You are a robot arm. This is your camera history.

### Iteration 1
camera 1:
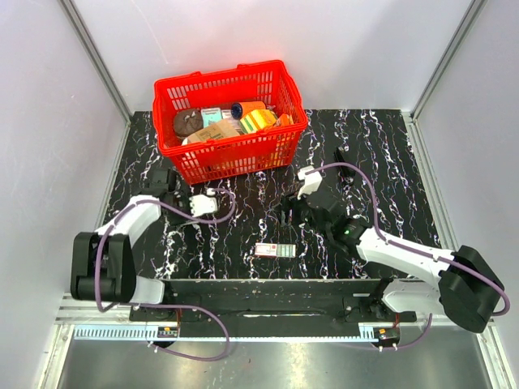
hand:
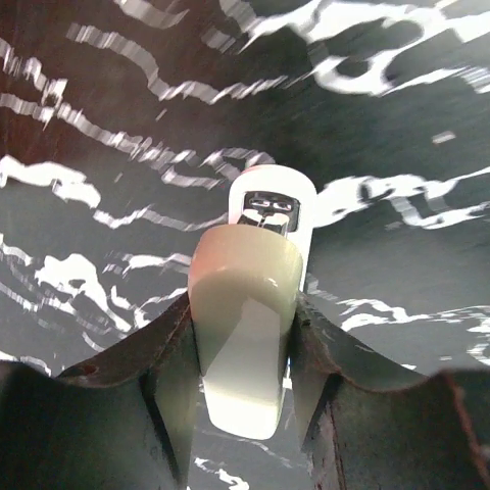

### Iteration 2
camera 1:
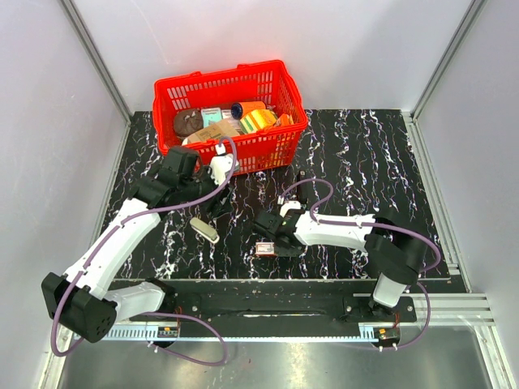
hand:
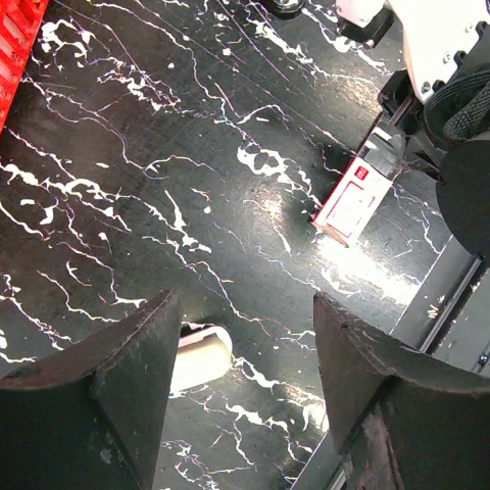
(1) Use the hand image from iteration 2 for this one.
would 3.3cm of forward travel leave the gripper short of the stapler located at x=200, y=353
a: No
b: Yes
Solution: b: Yes
